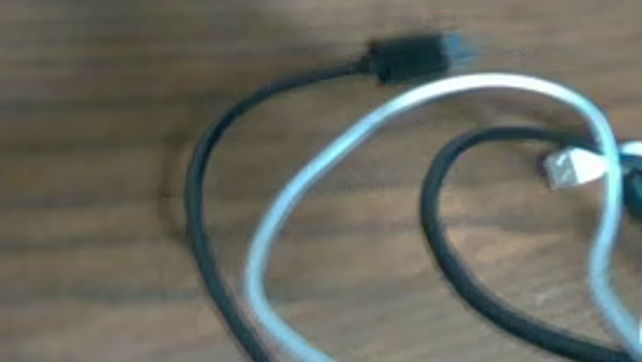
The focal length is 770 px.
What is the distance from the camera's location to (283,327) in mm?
235

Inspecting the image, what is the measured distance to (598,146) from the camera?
0.29 m

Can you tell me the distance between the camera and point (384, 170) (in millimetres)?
260

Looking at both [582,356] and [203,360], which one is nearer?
[203,360]

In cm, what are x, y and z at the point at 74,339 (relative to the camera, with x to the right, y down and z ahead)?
(-6.4, 4.2, 21.9)

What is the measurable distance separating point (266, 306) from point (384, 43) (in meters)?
0.10

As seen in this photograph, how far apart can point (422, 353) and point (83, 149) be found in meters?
0.12

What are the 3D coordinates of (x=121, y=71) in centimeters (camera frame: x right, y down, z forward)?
(-5.8, -3.3, 24.3)

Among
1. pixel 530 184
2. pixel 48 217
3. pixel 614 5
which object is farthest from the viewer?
pixel 614 5

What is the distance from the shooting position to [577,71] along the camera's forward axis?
29.9 centimetres

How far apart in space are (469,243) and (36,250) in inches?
5.21

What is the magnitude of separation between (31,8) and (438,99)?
0.432ft

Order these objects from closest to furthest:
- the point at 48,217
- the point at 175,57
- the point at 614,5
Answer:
the point at 48,217 < the point at 175,57 < the point at 614,5

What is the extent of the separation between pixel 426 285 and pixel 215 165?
0.08 meters

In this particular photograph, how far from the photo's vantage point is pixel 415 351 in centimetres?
24.5

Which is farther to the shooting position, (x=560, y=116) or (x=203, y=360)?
(x=560, y=116)

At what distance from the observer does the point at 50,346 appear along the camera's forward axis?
0.22 metres

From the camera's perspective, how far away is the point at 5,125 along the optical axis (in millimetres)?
229

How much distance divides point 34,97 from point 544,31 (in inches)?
7.32

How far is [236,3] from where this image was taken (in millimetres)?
261

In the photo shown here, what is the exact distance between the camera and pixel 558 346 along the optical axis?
0.26 metres

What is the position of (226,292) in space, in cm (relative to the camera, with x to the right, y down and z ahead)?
(-2.6, 3.3, 23.3)

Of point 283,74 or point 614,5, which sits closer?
point 283,74
